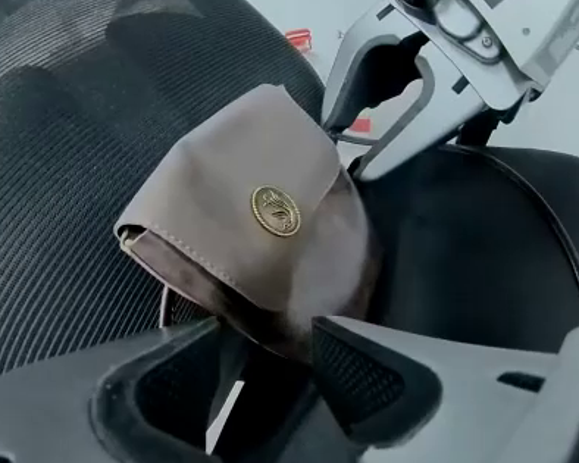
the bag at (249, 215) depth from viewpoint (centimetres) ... 11.8
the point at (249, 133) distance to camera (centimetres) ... 13.5
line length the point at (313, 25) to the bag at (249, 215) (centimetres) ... 103.7
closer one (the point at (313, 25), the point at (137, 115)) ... point at (137, 115)
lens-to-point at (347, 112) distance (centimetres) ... 15.6
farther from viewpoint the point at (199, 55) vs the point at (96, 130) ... point at (199, 55)
